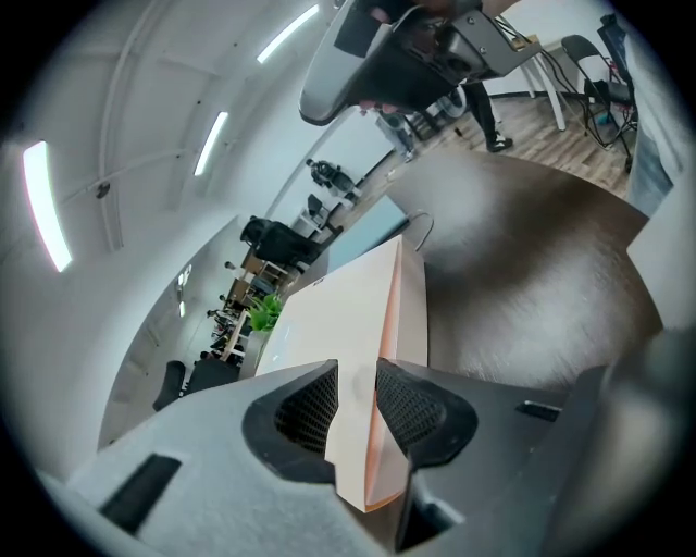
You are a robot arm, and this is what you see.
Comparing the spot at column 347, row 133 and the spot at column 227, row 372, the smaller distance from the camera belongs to the spot at column 227, row 372.
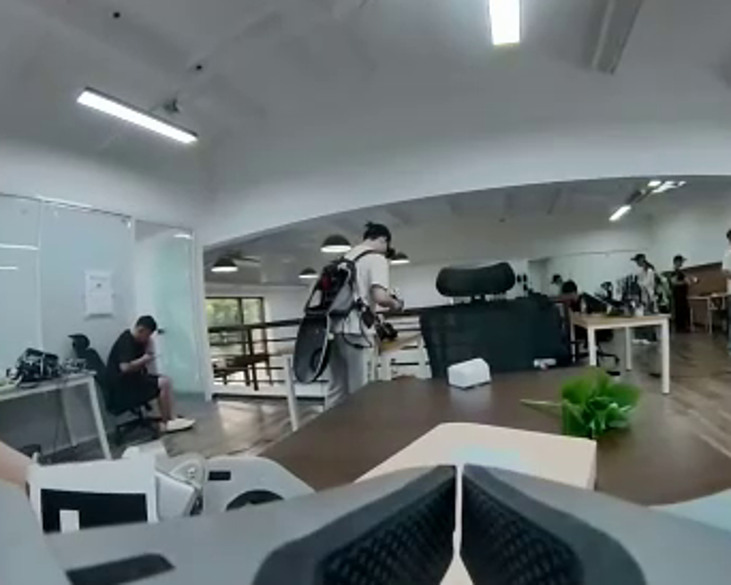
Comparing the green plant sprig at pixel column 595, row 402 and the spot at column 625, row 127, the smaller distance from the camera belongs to the green plant sprig at pixel column 595, row 402.
